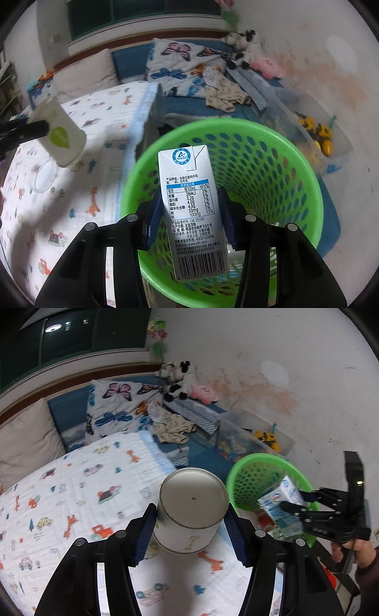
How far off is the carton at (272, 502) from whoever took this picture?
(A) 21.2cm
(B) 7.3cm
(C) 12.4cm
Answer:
(A)
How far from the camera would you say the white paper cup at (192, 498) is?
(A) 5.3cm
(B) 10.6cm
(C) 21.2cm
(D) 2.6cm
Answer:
(B)
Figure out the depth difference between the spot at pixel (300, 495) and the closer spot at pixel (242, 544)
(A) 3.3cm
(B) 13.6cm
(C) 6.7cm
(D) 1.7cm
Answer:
(B)
